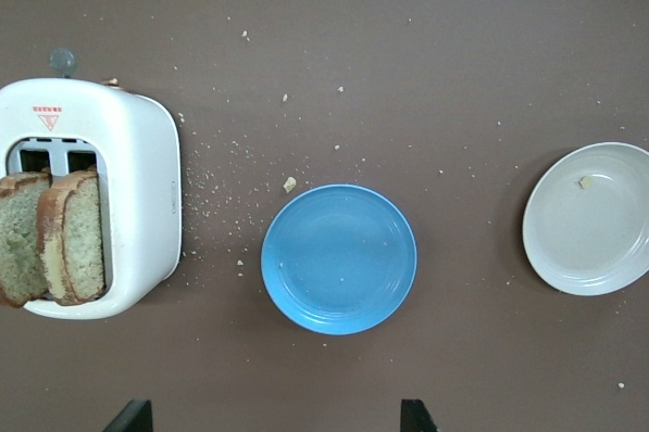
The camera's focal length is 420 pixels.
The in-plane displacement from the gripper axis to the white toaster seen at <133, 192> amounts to 5.8 inches to the left and 3.7 inches up.
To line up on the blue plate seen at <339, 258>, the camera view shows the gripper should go up.
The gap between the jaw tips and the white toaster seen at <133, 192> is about 11.4 inches.
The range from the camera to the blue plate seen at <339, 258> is 21.9 inches.
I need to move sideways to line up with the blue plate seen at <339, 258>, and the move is 2.2 inches to the right.
